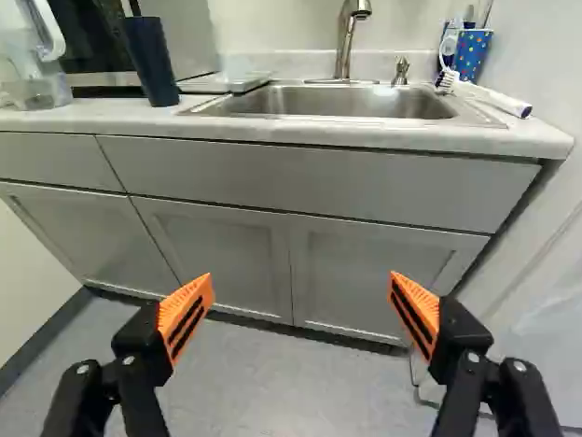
What distance is the point at (479, 347) from the camera at (mm)? Just the number.
Answer: 102
What distance is the point at (472, 41) from the camera at (mm)? Just the number.
Answer: 601
What distance is the dark cup at (150, 62) from the camera at (mm)? Just the number.
Answer: 503
What distance is the cabinet at (214, 249) from the camera at (mm)? Just the number.
Answer: 696
What distance is the pale counter at (93, 122) from the camera at (mm)? Just the number.
Answer: 511
What distance is the sink at (336, 101) from the camera at (mm)? Just the number.
Answer: 793
Give me the depth of the point at (545, 359). Give it in mm. Just the number.
Answer: 376
Tell me whether the point at (78, 87) is closer to the camera than the point at (440, 220).
Answer: no
